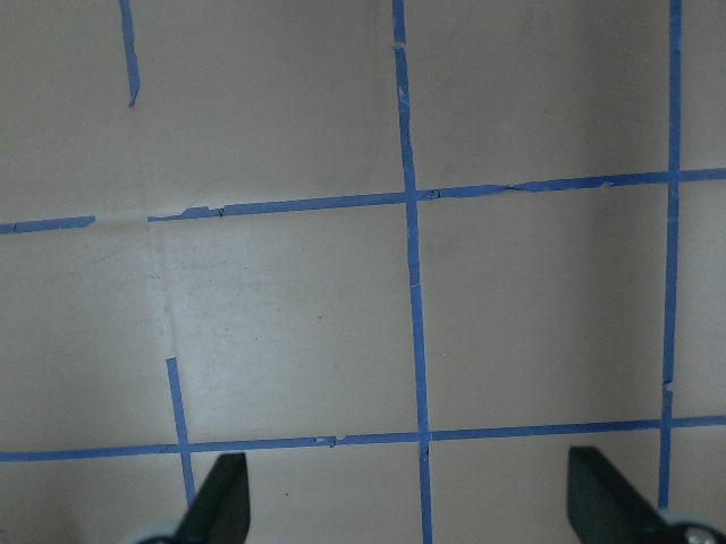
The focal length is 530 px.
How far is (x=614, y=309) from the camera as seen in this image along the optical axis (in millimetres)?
500

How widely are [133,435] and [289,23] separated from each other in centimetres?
43.3

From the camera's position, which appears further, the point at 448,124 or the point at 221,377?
the point at 221,377

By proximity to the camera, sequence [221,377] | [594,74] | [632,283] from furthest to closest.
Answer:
[221,377]
[632,283]
[594,74]

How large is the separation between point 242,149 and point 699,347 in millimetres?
473

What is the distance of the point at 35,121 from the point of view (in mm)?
493

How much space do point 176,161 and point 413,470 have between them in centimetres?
38.4

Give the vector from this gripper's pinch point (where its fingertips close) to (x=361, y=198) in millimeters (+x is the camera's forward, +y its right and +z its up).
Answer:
(332, -15, 128)

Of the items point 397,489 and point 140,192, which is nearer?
point 140,192

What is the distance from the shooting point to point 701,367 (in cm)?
50.6

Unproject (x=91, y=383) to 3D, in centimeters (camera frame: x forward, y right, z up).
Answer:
(53.4, -27.7, -11.2)

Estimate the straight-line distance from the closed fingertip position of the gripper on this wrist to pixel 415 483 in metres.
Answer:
0.413

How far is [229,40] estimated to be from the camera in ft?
1.551

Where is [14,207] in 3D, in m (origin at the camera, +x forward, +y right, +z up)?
(0.508, -0.339, 0.064)

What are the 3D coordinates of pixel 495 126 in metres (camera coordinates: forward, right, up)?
(0.476, 0.118, 0.133)

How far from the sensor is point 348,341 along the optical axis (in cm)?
51.6

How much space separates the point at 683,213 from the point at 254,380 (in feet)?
1.430

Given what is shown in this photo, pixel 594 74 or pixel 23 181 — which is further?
pixel 23 181

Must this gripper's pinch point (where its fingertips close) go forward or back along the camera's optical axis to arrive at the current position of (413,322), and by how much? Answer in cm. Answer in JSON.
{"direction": "forward", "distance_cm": 35.0}

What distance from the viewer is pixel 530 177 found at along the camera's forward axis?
48.2 cm

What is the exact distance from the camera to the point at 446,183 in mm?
487

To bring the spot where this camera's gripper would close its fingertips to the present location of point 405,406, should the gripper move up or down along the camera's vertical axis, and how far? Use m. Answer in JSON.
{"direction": "down", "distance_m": 0.074}

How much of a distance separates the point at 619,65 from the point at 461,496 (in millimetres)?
439

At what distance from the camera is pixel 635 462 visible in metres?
0.526

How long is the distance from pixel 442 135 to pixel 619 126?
158mm

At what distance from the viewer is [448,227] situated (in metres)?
0.494

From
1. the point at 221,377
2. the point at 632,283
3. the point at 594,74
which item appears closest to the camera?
the point at 594,74
